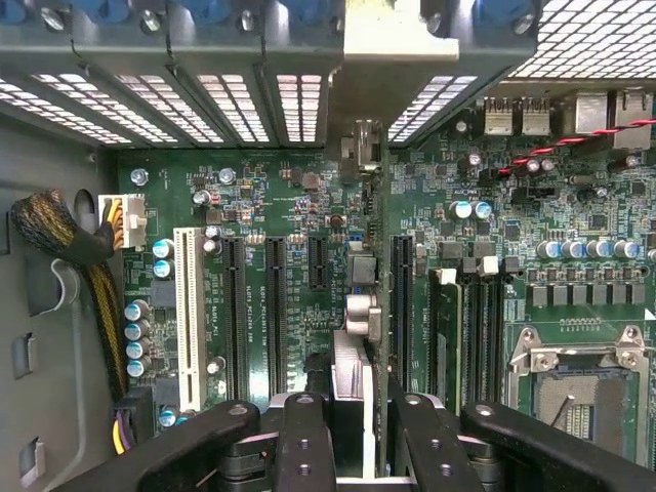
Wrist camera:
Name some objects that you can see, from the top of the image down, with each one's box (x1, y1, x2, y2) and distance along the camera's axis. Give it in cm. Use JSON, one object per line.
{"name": "cylindrical capacitor", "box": [607, 155, 640, 173], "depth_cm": 19.1}
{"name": "cylindrical capacitor", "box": [449, 201, 473, 219], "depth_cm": 19.2}
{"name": "cylindrical capacitor", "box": [473, 201, 492, 220], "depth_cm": 19.6}
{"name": "white PCI slot", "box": [173, 228, 207, 412], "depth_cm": 18.1}
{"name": "black PCI slot", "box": [391, 236, 414, 392], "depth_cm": 19.3}
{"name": "black PCI slot", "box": [308, 236, 328, 290], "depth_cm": 19.2}
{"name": "black PCI slot", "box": [265, 237, 287, 397], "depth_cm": 19.8}
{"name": "black PCI slot", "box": [222, 238, 250, 400], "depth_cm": 19.0}
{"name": "cylindrical capacitor", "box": [152, 239, 174, 259], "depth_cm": 18.6}
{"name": "cylindrical capacitor", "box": [586, 240, 613, 258], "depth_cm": 19.7}
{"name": "cylindrical capacitor", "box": [614, 240, 640, 259], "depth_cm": 19.9}
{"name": "cylindrical capacitor", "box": [536, 241, 561, 259], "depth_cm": 19.7}
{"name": "cylindrical capacitor", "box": [562, 241, 585, 259], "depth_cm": 19.6}
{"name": "cylindrical capacitor", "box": [153, 259, 174, 279], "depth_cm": 18.7}
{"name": "cylindrical capacitor", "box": [124, 299, 150, 322], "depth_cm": 18.8}
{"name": "cylindrical capacitor", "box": [124, 319, 150, 341], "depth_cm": 18.8}
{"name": "cylindrical capacitor", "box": [125, 338, 150, 360], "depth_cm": 18.9}
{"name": "cylindrical capacitor", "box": [127, 356, 152, 378], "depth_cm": 18.9}
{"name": "cylindrical capacitor", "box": [207, 356, 227, 375], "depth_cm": 18.7}
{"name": "cylindrical capacitor", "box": [158, 406, 178, 427], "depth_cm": 19.3}

